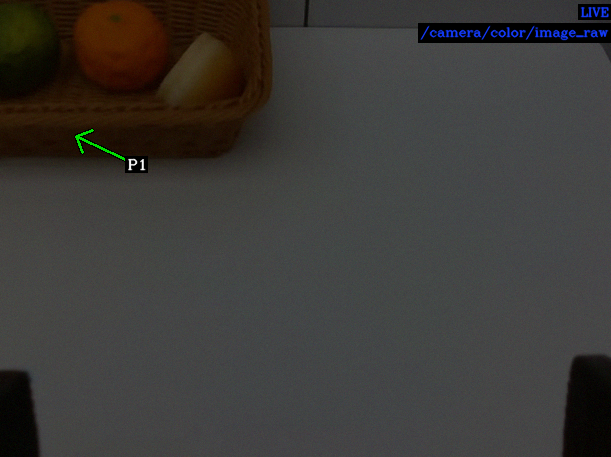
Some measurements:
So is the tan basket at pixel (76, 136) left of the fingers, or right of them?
From what I can see, left.
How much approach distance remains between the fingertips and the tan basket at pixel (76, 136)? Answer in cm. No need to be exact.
Around 39 cm to go.
